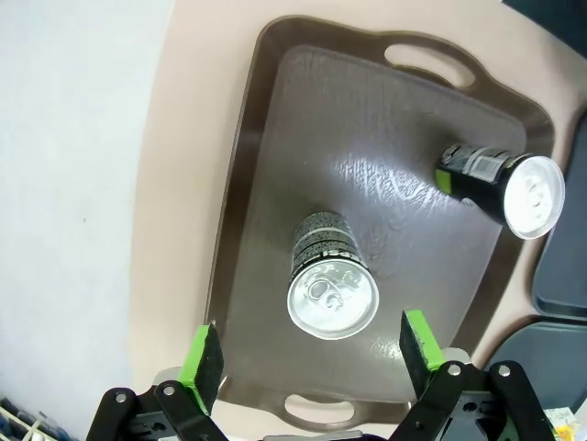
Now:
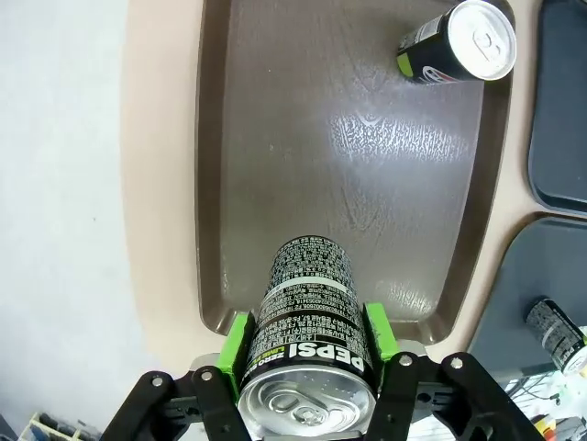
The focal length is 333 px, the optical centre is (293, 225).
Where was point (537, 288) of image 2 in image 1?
hidden
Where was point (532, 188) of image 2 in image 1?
[532, 296]
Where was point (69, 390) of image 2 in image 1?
[35, 382]
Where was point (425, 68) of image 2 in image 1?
[466, 199]
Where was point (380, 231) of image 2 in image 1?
[385, 326]
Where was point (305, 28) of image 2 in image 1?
[352, 121]
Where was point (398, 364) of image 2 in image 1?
on the gripper
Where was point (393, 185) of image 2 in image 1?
[406, 287]
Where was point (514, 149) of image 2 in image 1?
[523, 261]
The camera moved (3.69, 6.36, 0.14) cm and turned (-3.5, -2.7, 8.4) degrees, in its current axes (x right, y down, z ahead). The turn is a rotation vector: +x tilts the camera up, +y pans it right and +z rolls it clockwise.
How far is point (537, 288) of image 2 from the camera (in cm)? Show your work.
In image 1: hidden, so can't triangulate
Depth by eye ≈ 35.5 cm
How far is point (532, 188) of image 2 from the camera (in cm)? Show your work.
In image 1: (532, 296)
Lens distortion: too large to triangulate
Depth by eye ≈ 30.0 cm
